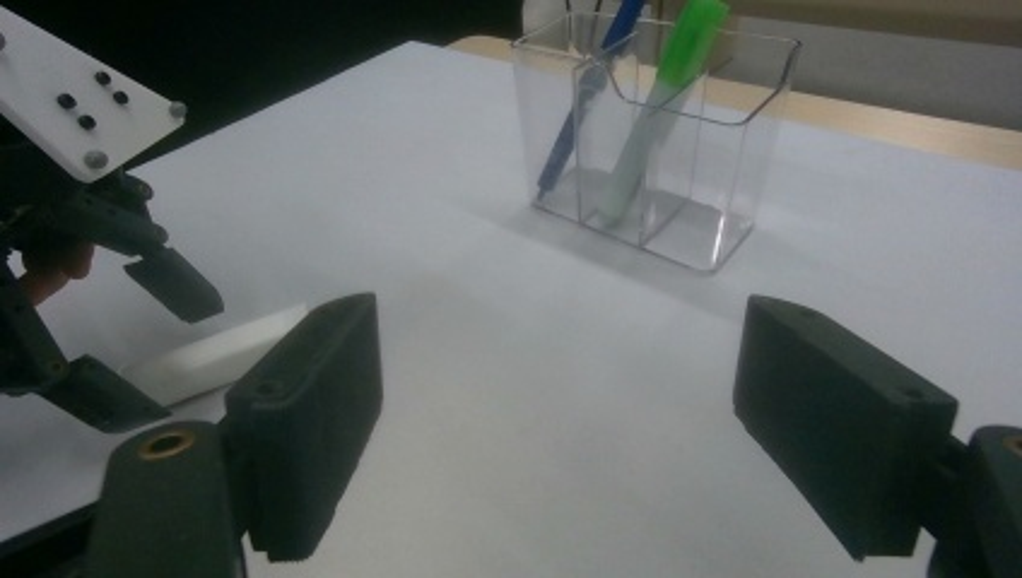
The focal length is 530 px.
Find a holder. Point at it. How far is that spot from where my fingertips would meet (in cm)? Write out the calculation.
Where the fingertips would meet: at (551, 319), depth ≈ 11.2 cm
Holder: at (661, 189), depth ≈ 26.0 cm
Ahead = object depth - fingertip depth = 26.0 - 11.2 = 14.8 cm
Right of the fingertips ≈ 6.6 cm
Down from the fingertips ≈ -5.6 cm
Distance = √(ahead² + right² + down²) = √(14.8² + 6.6² + (-5.6)²) = 17.1 cm
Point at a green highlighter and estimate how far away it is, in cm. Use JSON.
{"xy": [690, 42], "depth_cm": 24.6}
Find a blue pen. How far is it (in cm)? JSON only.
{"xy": [594, 78], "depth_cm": 24.8}
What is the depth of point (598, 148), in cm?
27.1
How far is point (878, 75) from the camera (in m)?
1.912
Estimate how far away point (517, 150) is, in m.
0.396
